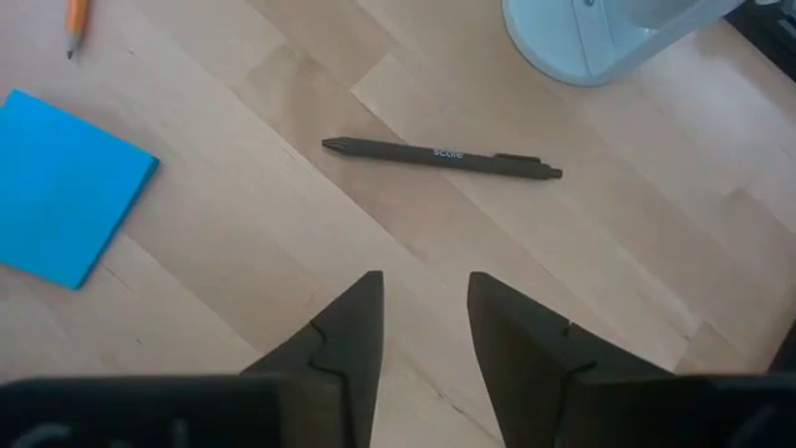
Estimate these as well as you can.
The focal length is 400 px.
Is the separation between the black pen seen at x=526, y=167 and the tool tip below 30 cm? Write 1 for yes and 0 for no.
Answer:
1
